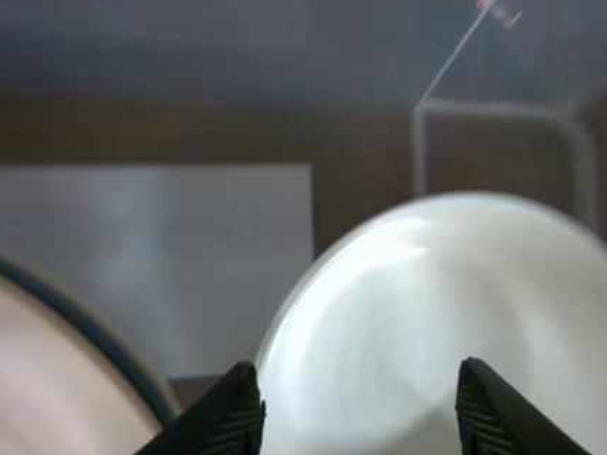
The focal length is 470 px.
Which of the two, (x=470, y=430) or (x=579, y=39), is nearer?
(x=470, y=430)

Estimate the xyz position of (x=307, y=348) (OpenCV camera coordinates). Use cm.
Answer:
(0.2, 4.3, 16.8)

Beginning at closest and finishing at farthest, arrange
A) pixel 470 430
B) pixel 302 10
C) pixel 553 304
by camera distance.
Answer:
pixel 470 430
pixel 553 304
pixel 302 10

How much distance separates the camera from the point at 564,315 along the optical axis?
0.156 metres

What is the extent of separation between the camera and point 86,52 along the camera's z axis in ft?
0.562

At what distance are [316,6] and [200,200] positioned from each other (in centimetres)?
8.7

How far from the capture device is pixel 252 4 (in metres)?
0.177

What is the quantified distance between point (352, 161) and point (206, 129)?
5.5cm

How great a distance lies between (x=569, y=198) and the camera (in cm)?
18.4

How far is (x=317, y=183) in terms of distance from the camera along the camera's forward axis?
0.576 feet

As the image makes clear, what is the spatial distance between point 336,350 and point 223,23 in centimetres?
12.7

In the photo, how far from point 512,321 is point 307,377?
7.8 centimetres

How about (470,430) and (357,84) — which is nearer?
(470,430)

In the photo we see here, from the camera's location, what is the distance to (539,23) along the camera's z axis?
187mm

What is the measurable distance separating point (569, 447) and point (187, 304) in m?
0.134

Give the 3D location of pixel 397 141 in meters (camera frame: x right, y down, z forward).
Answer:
(0.037, -0.034, 0.179)

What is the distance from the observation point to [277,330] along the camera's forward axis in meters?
0.167

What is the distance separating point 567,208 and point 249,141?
5.27 inches

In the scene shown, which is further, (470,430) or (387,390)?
(387,390)

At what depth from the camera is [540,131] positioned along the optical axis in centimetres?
18.5

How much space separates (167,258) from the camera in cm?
16.9

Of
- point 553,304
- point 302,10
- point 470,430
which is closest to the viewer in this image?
point 470,430

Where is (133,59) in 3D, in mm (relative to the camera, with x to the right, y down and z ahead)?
(-60, -60, 172)
